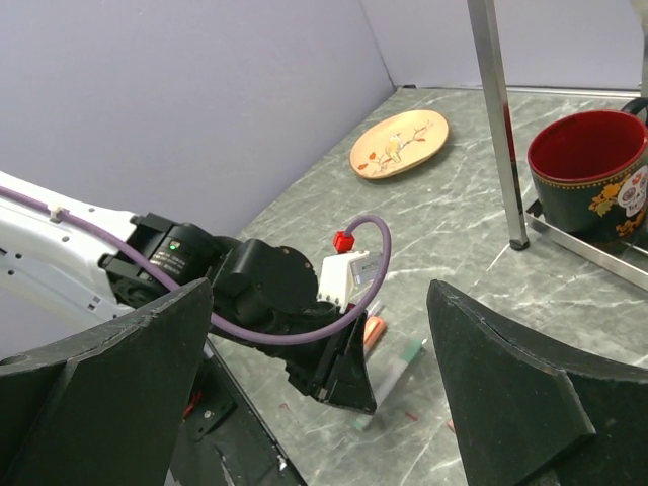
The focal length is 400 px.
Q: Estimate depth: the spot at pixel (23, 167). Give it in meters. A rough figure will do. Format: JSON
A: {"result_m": 0.63}
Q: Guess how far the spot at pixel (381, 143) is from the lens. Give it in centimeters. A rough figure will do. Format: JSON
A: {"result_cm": 82}
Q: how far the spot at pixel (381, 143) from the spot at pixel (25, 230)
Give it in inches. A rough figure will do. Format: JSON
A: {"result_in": 25}
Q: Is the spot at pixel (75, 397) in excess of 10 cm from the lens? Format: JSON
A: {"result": false}
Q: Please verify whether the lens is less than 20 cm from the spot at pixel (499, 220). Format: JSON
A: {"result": false}
